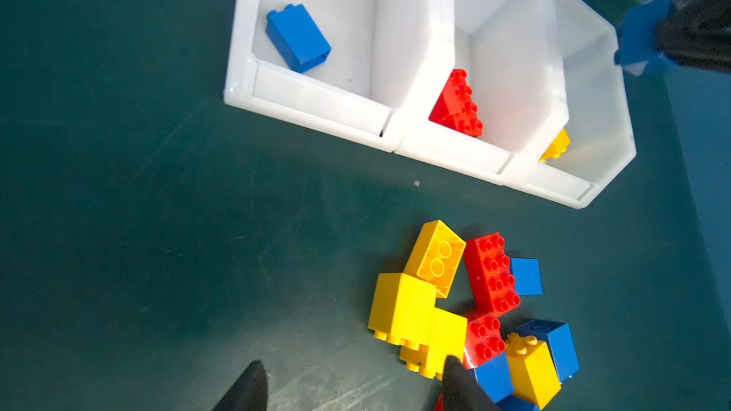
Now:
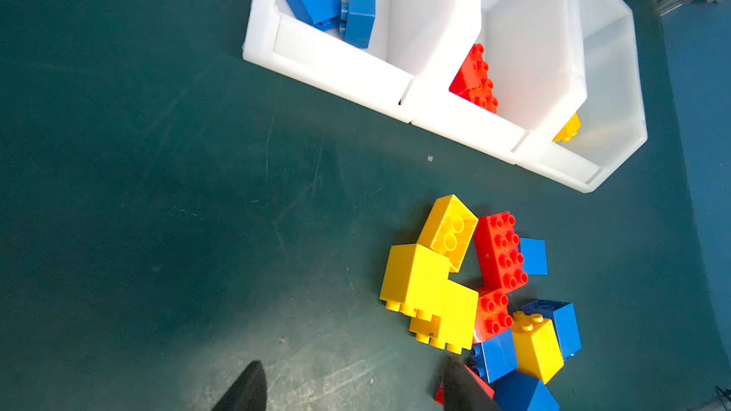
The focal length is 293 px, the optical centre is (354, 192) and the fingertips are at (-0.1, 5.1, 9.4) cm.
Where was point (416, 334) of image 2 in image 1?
[406, 362]
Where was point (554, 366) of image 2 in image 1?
[550, 390]
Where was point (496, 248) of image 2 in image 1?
[486, 270]
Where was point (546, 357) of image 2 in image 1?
[541, 381]
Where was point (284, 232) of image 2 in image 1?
[270, 265]
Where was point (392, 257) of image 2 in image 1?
[379, 285]
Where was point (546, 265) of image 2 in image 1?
[540, 285]
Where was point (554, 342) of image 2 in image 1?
[550, 365]
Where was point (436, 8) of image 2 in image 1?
[411, 44]
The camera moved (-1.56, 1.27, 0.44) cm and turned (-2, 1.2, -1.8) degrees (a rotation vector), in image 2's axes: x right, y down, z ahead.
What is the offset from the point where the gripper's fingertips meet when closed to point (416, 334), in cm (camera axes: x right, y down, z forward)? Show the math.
Match in image 1: (406, 362)
Lens distortion: small
Without the rotation = (406, 362) rotated by (2, -1.2, 1.8) degrees = (394, 349)
Parallax in x = 394 − 416 = -22 px
Pixels from centre = 394 − 354 = 40 px
Depth = (focal length × move right − pixels from centre × move ahead) / parallax = (293 × (-1.56) − 40 × 0.44) / (-22) = (-457.08 − 17.6) / (-22) = -474.68 / (-22) = 21.6 cm
Right of the camera ≈ 4.6 cm
Down from the camera ≈ 9.7 cm
Offset = (right, down, depth) − fingertips = (4.6, 9.7, 21.6) − (-0.1, 5.1, 9.4) = (4.7, 4.6, 12.2) cm
Between the fingers? no
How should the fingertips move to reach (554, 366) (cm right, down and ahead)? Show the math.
Match in image 1: (550, 390)
Lens distortion: small
Without the rotation = (550, 390) rotated by (2, -1.2, 1.8) degrees = (531, 379)
Parallax in x = 531 − 554 = -23 px
Pixels from centre = 531 − 354 = 177 px
Depth = (focal length × move right − pixels from centre × move ahead) / parallax = (293 × (-1.56) − 177 × 0.44) / (-23) = (-457.08 − 77.88) / (-23) = -534.96 / (-23) = 23.3 cm
Right of the camera ≈ 16.0 cm
Down from the camera ≈ 12.9 cm
Offset = (right, down, depth) − fingertips = (16.0, 12.9, 23.3) − (-0.1, 5.1, 9.4) = (16.1, 7.8, 13.9) cm
Between the fingers? no
